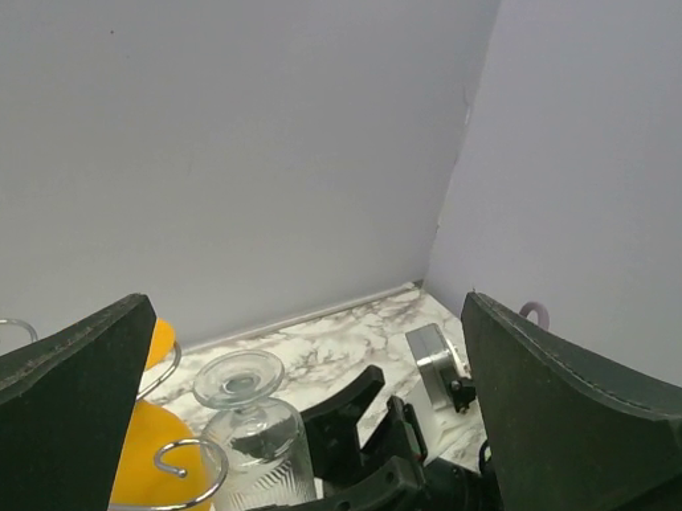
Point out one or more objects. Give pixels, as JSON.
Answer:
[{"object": "wire curl", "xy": [223, 465]}]

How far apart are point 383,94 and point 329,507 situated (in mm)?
655

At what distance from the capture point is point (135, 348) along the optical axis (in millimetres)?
135

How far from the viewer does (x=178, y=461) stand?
1.284 feet

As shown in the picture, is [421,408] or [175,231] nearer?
[421,408]

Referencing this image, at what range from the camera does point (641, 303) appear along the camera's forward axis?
77.6 centimetres

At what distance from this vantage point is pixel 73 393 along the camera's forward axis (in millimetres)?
103

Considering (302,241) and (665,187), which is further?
(302,241)

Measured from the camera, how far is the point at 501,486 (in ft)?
0.401

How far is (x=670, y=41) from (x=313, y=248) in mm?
598

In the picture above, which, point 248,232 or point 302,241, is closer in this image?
point 248,232

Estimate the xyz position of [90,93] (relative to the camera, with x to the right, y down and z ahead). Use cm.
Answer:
(-28.1, -18.2, 56.8)

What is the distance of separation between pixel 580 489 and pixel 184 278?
0.756 m

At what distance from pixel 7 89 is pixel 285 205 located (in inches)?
16.08

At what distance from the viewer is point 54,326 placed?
0.703 metres

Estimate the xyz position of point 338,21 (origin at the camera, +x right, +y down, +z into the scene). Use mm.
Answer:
(-4, -320, 699)

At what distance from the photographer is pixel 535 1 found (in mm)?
803

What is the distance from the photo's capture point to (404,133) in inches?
35.08
